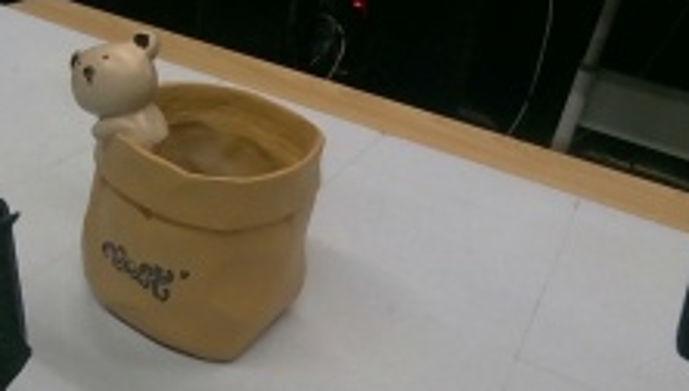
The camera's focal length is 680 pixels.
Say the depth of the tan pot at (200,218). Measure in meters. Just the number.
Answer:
0.21
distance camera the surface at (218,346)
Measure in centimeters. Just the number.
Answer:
23
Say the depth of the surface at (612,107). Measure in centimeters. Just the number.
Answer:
163
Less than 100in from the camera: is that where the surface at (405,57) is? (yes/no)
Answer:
Yes
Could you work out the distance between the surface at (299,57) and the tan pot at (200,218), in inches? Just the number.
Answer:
68
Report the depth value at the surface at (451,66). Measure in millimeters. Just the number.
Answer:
1712
